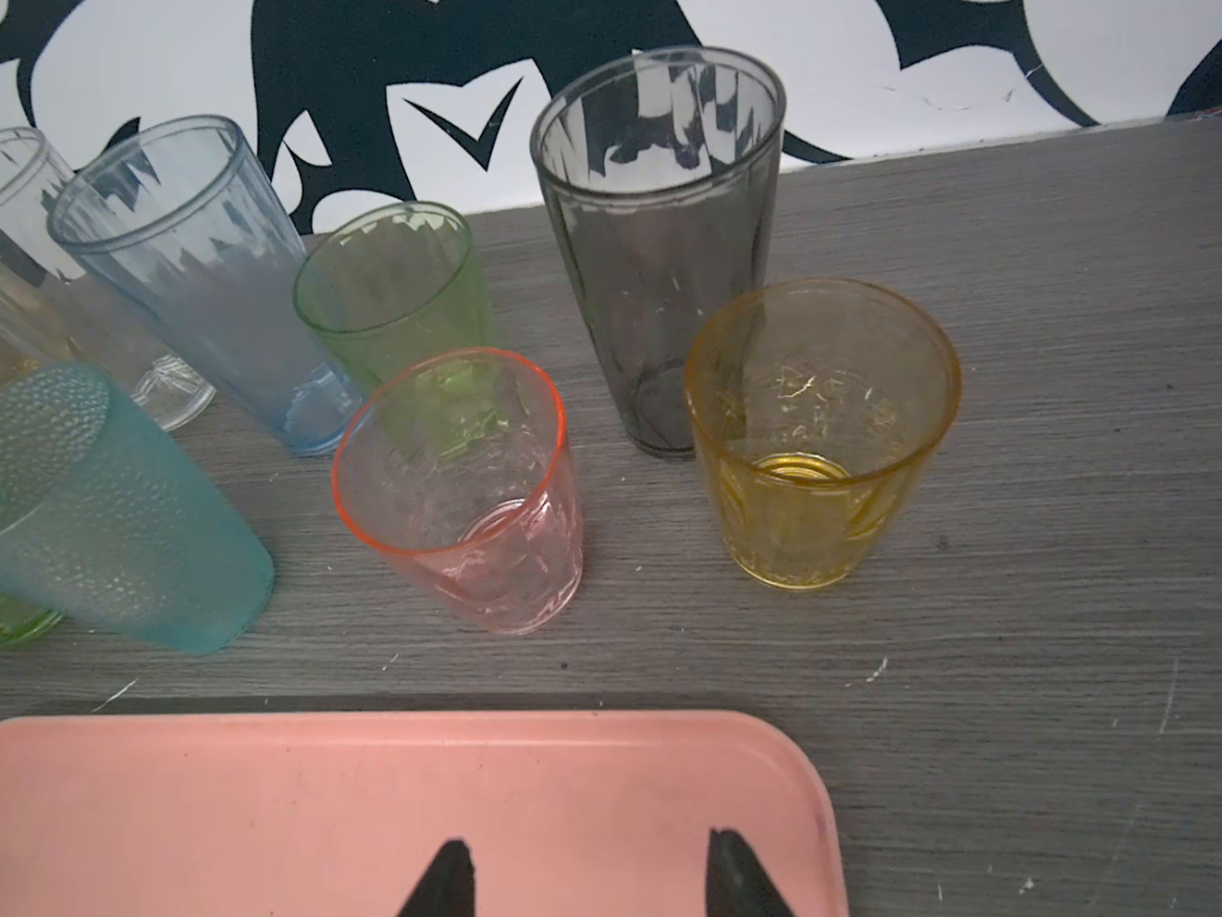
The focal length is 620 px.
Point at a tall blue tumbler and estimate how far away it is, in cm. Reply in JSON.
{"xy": [172, 218], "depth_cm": 23.4}
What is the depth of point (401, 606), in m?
0.29
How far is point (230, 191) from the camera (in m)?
0.25
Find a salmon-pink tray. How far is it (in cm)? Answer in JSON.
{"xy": [141, 882], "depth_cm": 24.4}
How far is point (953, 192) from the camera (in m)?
0.37
